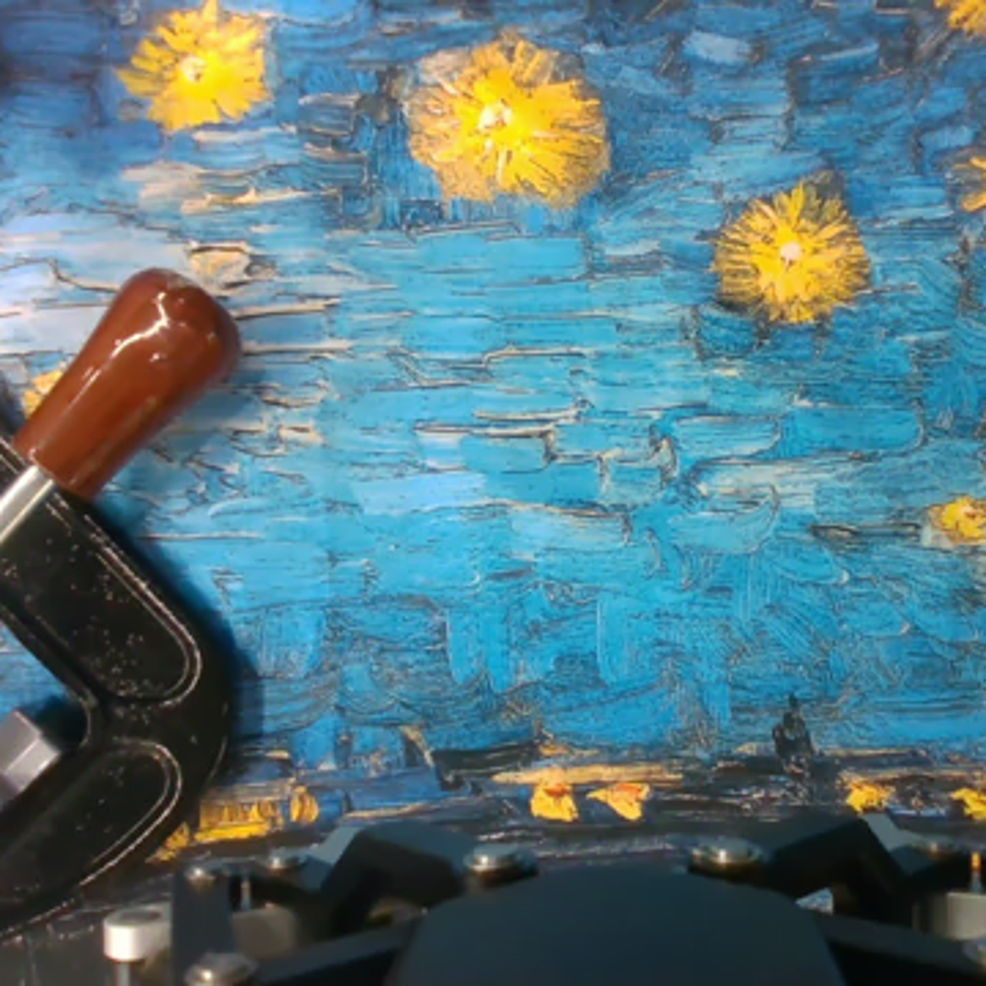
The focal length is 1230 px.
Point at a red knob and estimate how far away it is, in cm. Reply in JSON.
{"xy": [162, 346], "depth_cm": 37.7}
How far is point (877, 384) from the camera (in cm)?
42.1
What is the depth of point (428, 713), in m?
0.419
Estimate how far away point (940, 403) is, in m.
0.422
